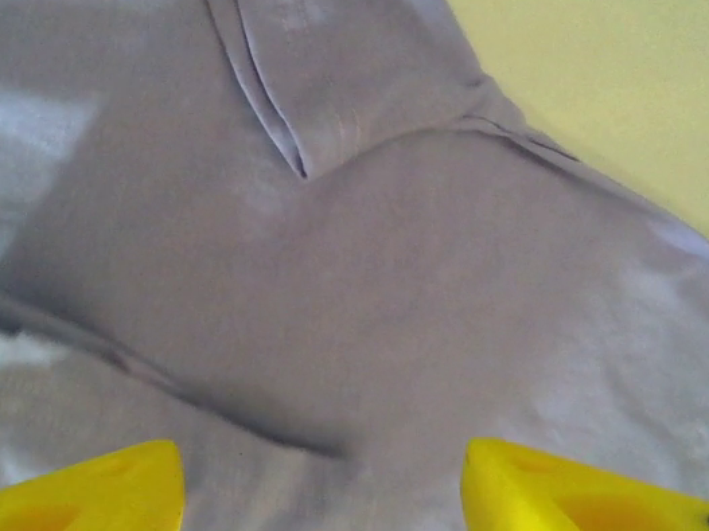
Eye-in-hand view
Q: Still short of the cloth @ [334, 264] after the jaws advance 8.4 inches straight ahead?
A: Nope
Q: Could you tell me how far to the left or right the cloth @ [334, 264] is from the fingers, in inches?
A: right: 0.2
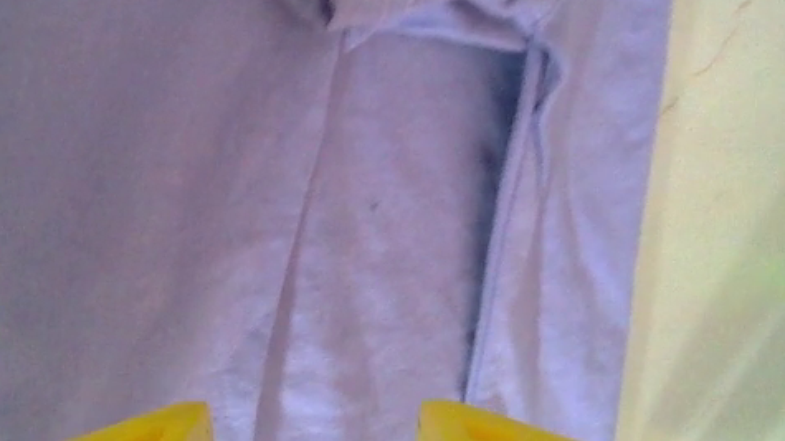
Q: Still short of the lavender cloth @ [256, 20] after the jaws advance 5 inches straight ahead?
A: Nope
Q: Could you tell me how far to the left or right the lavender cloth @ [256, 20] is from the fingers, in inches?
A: left: 0.6
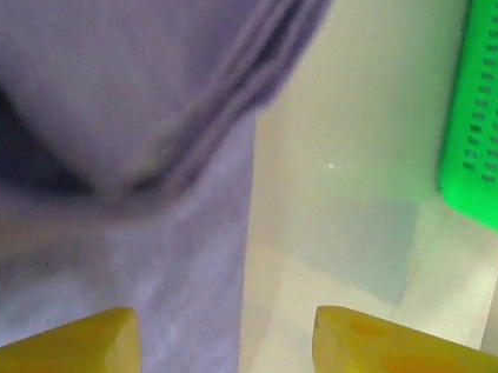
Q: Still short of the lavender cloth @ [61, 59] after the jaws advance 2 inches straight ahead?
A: Nope
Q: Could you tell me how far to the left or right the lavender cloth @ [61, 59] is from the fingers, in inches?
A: left: 1.2
